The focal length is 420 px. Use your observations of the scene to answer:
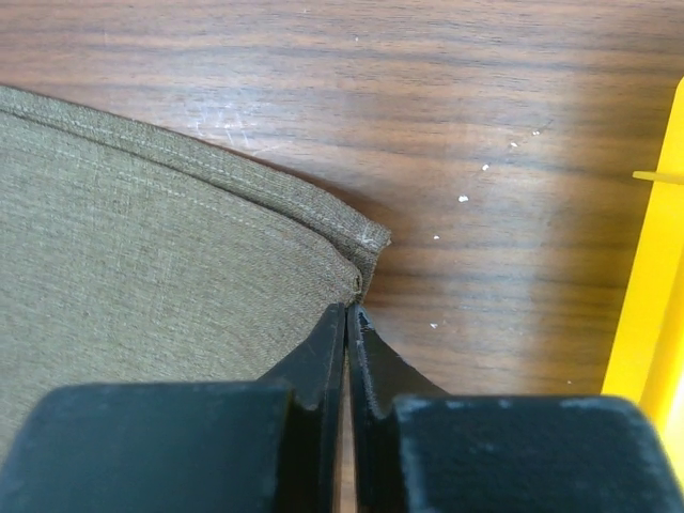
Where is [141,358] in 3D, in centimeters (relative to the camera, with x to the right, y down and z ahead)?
(-10.2, 4.6, 20.3)

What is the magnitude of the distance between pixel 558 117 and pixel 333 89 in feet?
0.273

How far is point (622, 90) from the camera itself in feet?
0.478

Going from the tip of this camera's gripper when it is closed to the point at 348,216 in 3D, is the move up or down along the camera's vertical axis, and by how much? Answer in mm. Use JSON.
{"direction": "up", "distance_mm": 37}

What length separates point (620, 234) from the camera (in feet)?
0.521

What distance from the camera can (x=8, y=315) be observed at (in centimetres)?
20.9

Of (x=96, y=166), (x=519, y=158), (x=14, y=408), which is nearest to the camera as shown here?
(x=519, y=158)

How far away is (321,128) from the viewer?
16.4cm

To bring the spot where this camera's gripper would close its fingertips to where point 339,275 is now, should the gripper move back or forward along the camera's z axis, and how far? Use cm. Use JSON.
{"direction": "forward", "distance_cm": 2.8}

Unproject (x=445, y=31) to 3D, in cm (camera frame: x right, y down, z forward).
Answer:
(3.4, -8.3, 14.9)

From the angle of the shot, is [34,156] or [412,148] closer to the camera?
[412,148]

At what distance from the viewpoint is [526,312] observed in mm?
172

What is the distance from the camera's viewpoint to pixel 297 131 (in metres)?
0.166

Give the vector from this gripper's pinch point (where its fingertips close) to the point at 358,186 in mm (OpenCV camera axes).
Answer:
(5, -48, 19)

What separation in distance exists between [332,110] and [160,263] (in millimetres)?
102

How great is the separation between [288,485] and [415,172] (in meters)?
0.138

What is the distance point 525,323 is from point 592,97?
8.9cm

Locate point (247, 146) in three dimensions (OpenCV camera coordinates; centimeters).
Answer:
(-4.2, -4.7, 17.0)

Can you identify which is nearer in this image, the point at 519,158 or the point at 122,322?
the point at 519,158

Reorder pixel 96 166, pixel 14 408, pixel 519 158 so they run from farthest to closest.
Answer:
pixel 14 408
pixel 96 166
pixel 519 158

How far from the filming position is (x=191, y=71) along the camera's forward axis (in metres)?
0.165

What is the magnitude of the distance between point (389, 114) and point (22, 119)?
0.159 m

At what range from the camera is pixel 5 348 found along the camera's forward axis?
0.213 meters

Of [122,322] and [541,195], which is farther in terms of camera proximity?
[122,322]

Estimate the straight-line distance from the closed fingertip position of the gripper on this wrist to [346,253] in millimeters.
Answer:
33

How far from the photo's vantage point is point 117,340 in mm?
203

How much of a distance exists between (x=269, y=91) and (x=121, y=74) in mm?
63
